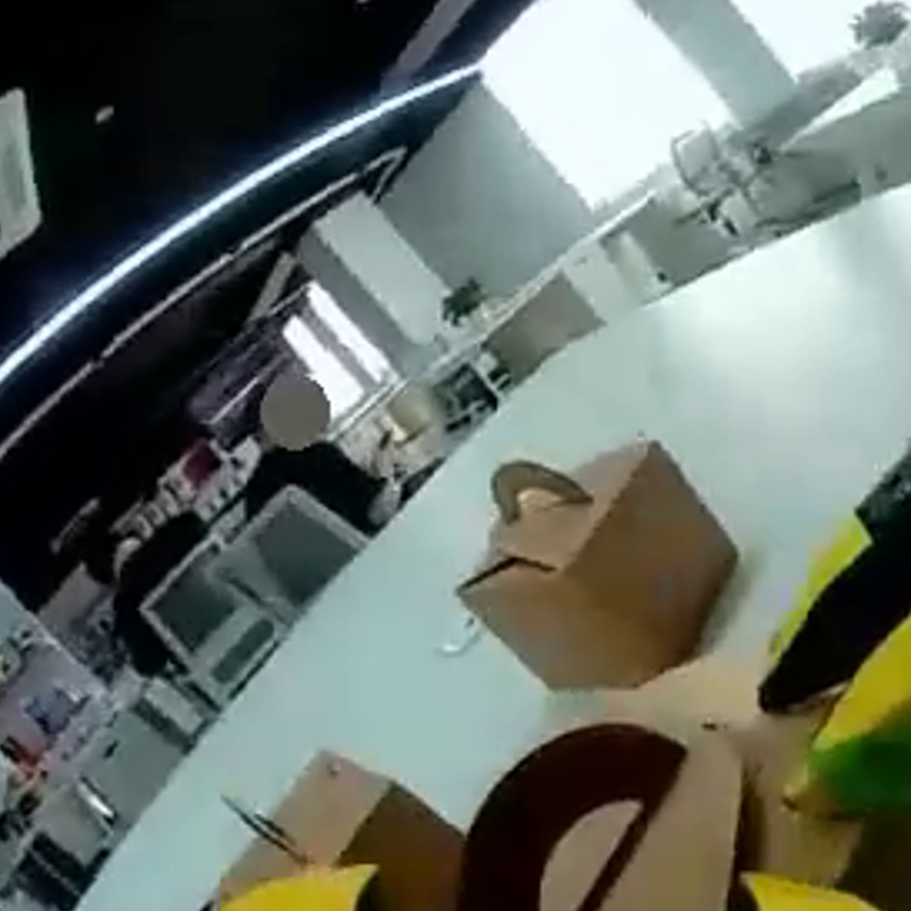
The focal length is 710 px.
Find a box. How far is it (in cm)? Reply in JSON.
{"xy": [602, 572], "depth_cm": 32.0}
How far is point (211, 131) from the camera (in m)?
2.908
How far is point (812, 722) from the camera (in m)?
0.152
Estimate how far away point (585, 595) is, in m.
0.314
